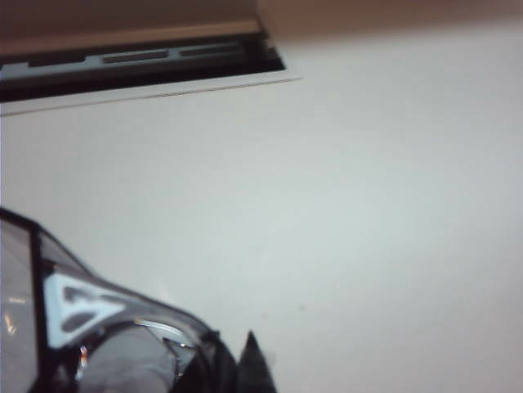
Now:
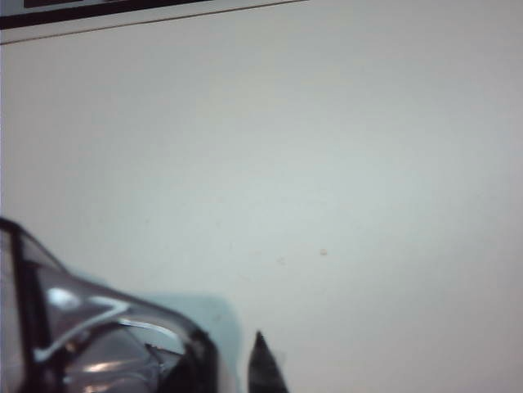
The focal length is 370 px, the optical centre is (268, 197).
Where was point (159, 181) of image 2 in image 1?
[153, 244]
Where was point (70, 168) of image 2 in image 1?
[73, 231]
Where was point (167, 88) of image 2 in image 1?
[162, 158]
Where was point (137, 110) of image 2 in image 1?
[135, 178]
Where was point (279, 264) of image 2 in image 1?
[257, 321]
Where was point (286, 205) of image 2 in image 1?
[264, 266]
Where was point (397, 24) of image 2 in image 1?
[361, 104]
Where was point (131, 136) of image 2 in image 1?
[129, 202]
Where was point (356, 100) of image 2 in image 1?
[326, 172]
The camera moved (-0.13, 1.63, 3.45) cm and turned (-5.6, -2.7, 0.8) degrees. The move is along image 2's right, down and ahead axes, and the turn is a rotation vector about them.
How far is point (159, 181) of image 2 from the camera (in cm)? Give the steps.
Match in image 1: (153, 244)
Lens distortion: small
With the camera's turn undone = (153, 244) rotated by (5.6, 2.7, -0.8) degrees = (173, 209)
Shift in y = 209 - 181 = 28 px
Pixels from centre = 209 - 197 = 12 px
Depth = (focal length * move down - pixels from centre * move ahead) / shift = (370 * 1.63 - 12 * 3.45) / 28 = (603.1 - 41.4) / 28 = 561.7 / 28 = 20.1 cm
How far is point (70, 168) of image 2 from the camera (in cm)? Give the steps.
Match in image 1: (73, 231)
Lens distortion: small
With the camera's turn undone = (73, 231) rotated by (5.6, 2.7, -0.8) degrees = (96, 197)
Shift in y = 197 - 168 = 29 px
Pixels from centre = 197 - 197 = 0 px
Depth = (focal length * move down - pixels from centre * move ahead) / shift = (370 * 1.63 - 0 * 3.45) / 29 = (603.1 - 0) / 29 = 603.1 / 29 = 20.8 cm
